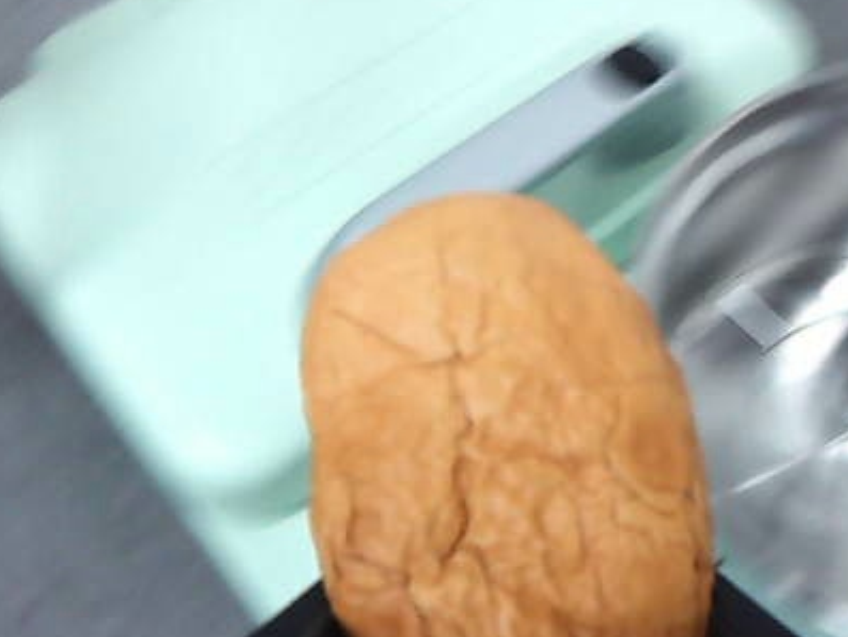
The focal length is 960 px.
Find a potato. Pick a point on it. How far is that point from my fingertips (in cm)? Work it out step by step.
Where the fingertips would meet: at (524, 606), depth: about 12.3 cm
Potato: at (511, 505), depth: about 10.3 cm
Forward = object depth - fingertip depth = 10.3 - 12.3 = -2.0 cm
Right of the fingertips: about -0.2 cm
Down from the fingertips: about -1.6 cm
Straight-line distance = sqrt(forward^2 + right^2 + down^2) = sqrt((-2.0)^2 + (-0.2)^2 + (-1.6)^2) = 2.6 cm
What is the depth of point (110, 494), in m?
0.354
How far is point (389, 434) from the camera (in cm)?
10.7
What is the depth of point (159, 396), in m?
0.279
